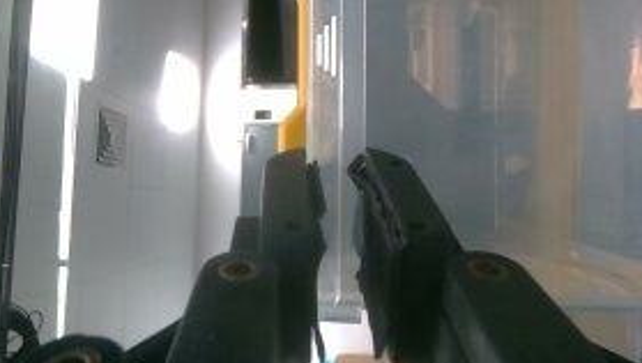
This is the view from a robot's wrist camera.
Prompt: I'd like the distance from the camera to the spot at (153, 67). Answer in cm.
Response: about 350.2 cm

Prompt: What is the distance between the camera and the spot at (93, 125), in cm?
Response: about 283.7 cm

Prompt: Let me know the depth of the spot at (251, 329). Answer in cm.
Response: about 6.2 cm

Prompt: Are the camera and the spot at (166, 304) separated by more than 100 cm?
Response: yes

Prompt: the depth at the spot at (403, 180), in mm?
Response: about 102 mm

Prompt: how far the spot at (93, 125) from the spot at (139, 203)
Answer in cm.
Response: about 69.9 cm

